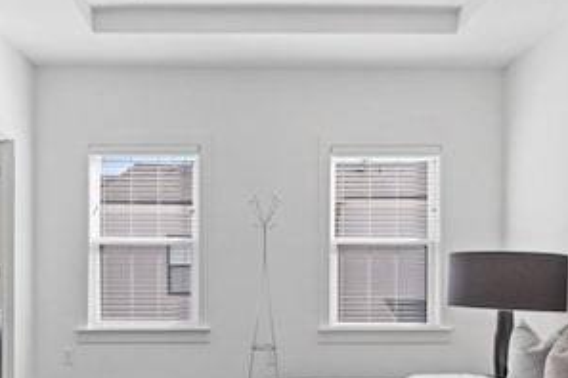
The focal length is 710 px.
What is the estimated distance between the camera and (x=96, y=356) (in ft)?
17.4

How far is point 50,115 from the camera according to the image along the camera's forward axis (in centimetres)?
545

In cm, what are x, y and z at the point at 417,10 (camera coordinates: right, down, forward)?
(87, -116, 492)

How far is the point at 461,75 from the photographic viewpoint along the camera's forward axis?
5724mm

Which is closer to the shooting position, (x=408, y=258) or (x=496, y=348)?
(x=496, y=348)

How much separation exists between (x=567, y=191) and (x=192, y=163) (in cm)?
268

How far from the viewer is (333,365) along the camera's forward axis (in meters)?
5.41

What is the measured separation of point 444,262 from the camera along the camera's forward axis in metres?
5.58

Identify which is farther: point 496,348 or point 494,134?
point 494,134

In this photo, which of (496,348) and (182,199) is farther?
(182,199)

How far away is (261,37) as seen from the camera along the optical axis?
16.1 feet

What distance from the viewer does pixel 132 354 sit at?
209 inches

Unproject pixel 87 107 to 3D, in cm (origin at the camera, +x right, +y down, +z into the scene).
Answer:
(-152, -62, 548)

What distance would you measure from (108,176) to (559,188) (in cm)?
326

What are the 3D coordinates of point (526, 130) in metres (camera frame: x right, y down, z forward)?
(1.74, -0.40, 5.32)

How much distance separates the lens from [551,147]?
16.1 feet

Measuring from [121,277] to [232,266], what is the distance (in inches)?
34.7

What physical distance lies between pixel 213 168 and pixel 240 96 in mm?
595

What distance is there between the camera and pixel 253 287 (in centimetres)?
543

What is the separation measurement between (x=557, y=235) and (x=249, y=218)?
85.8 inches

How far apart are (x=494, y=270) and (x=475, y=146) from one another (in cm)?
170
